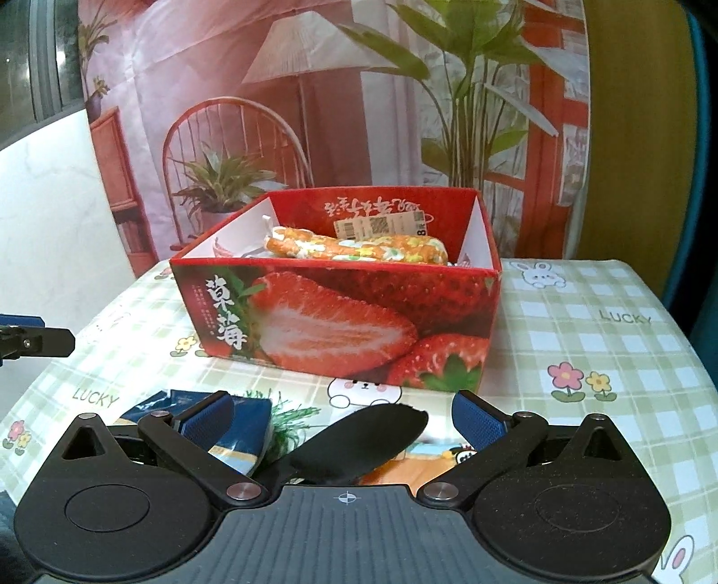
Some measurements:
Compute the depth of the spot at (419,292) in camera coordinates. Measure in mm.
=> Around 253 mm.
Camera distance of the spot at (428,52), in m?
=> About 0.425 m from the camera.
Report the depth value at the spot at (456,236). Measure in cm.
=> Somewhere near 44.7 cm.
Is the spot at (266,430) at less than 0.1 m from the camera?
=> No
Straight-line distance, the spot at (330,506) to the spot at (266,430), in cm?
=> Estimated: 21.7 cm.
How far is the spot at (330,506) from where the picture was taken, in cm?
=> Somewhere near 5.3 cm.
